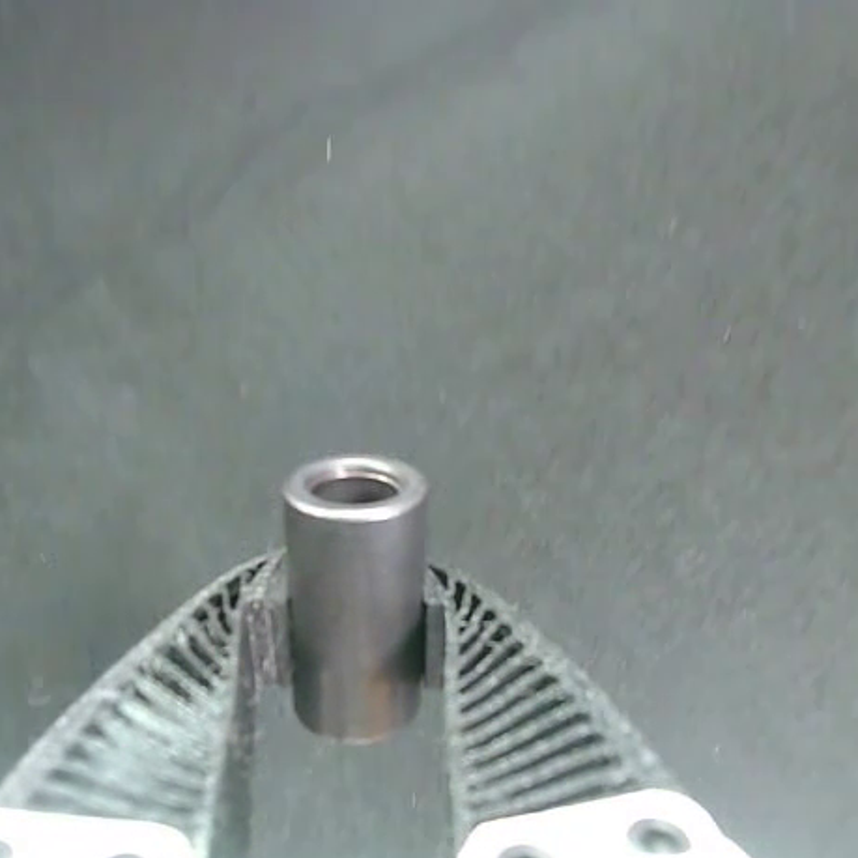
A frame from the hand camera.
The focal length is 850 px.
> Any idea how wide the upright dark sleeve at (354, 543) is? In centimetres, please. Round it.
My estimate is 2 cm.
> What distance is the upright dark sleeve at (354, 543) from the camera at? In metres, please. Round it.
Around 0.11 m.
